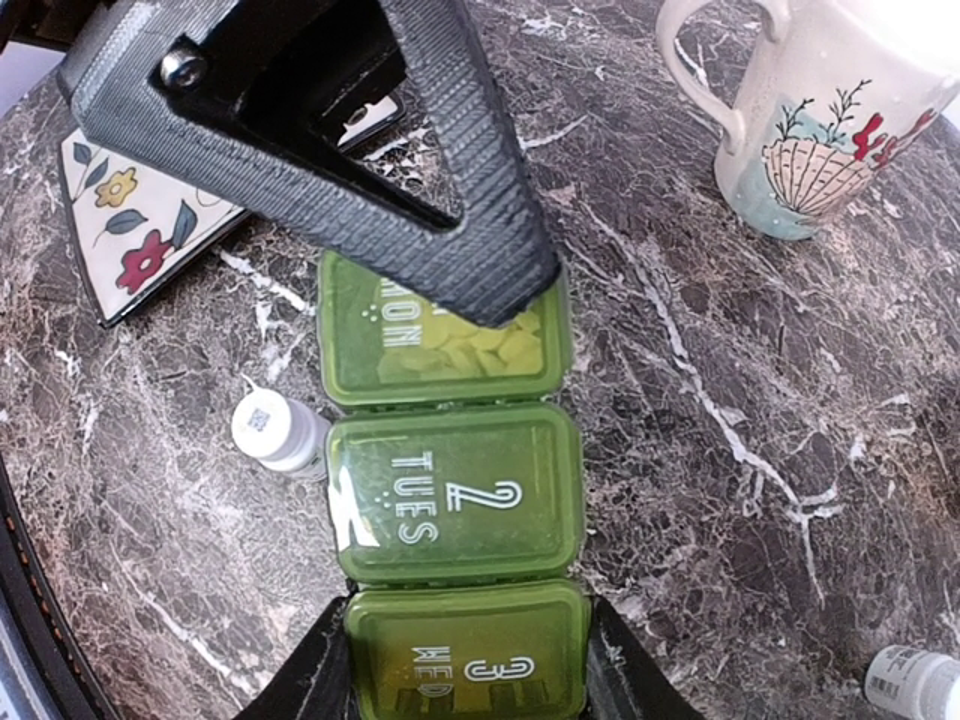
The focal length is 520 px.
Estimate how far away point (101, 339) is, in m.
0.249
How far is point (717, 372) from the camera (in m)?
0.219
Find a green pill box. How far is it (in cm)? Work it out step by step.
Pixel: (395, 348)
Endpoints: (320, 329), (569, 329)
Size in pixels = 569 - 320 = 249 px
Actual size: about 4.2 cm
Depth = focal length * actual size / size in pixels = 520 * 4.2 / 249 = 8.8 cm
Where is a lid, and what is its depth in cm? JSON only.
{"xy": [488, 653], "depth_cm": 7.4}
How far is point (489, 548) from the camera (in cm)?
7.8
